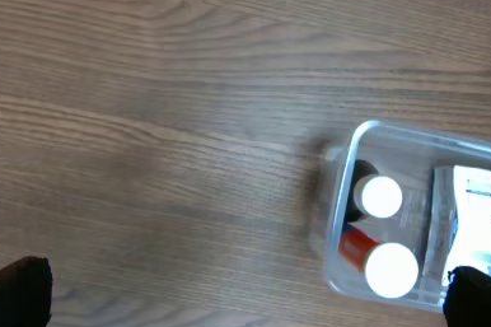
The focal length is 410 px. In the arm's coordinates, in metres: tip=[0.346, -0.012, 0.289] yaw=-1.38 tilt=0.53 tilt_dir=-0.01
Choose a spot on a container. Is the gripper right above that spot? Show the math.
Container: at (405, 150)
Going straight down, the gripper lands at: (207, 190)
Gap right in the picture ≈ 0.195 m
Gap up in the picture ≈ 0.041 m
Picture right, in the arm's axes = (cos(yaw), sin(yaw)) = (cos(-1.38), sin(-1.38)) = (0.190, -0.982)
Picture up, in the arm's axes = (-sin(yaw), cos(yaw)) = (0.982, 0.190)
Move = gap right × picture right + gap up × picture up = 0.195 × (0.190, -0.982) + 0.041 × (0.982, 0.190) = (0.077, -0.184) m
Target = tip + move = (0.346, -0.012) + (0.077, -0.184) = (0.423, -0.196) m
Length of the move = √(0.077² + (-0.184)²) = 0.199 m
Lined up (within 0.02 m)? 0.199 ≥ 0.02, so no
